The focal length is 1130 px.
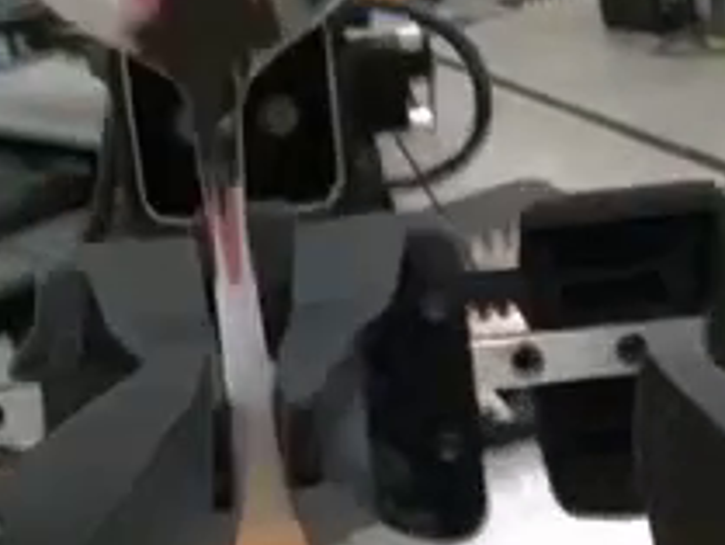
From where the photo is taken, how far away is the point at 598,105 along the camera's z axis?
14.133 ft

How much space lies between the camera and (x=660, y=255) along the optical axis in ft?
0.72

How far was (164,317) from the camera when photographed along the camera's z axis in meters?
0.19

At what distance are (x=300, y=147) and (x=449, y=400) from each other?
0.07 metres

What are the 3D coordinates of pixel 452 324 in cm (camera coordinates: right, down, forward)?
(1.5, 0.9, 19.7)

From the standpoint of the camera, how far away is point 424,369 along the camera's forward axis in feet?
0.64

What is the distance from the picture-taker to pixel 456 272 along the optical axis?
7.80 inches

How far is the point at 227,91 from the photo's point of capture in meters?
0.13

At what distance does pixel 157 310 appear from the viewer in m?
0.19

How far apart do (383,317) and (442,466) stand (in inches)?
1.21

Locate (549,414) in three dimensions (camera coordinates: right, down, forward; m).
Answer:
(0.036, 0.027, 0.221)

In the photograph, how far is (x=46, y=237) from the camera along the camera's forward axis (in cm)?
99.6

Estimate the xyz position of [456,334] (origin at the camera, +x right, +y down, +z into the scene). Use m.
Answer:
(0.016, 0.010, 0.197)

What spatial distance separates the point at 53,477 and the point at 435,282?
4.95 inches

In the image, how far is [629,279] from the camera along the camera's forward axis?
0.22m

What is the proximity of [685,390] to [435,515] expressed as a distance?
0.345 feet
